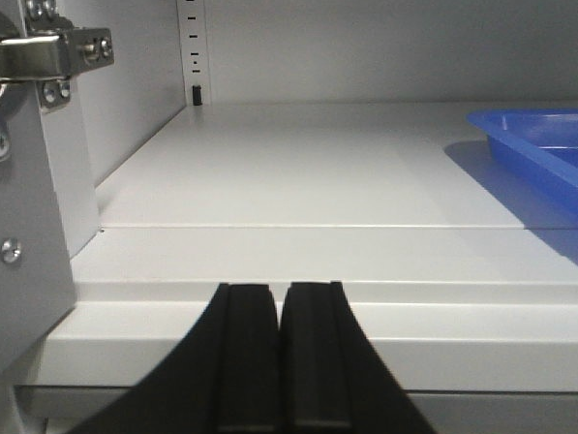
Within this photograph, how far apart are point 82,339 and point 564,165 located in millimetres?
236

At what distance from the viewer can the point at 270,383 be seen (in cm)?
8.1

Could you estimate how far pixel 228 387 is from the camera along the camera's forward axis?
80 mm

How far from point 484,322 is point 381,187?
0.440ft

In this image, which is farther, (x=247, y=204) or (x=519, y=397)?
(x=247, y=204)

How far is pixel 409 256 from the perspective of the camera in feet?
0.72

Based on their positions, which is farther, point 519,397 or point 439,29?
point 439,29

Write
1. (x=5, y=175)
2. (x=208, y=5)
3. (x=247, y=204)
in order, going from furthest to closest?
(x=208, y=5) > (x=247, y=204) > (x=5, y=175)

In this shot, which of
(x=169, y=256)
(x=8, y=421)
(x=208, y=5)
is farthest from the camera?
(x=208, y=5)

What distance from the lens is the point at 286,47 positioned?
0.55 metres

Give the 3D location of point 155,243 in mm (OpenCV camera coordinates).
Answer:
(-65, 13, 231)

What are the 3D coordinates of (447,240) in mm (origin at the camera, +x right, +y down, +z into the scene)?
(77, 11, 234)

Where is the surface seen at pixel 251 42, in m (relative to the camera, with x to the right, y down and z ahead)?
(-0.044, -0.203, 0.543)

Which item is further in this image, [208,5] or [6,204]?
[208,5]

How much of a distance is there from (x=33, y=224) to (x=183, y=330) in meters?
0.07

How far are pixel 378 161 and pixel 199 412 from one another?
304 millimetres

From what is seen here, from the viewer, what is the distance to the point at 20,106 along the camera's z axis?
151 millimetres

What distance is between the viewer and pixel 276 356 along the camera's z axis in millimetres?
88

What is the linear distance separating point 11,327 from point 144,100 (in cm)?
28.2

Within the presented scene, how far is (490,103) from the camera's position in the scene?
0.55 meters

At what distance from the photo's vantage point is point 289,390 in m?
0.08

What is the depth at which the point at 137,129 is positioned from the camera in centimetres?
38.2

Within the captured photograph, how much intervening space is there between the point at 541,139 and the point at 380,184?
0.483 ft
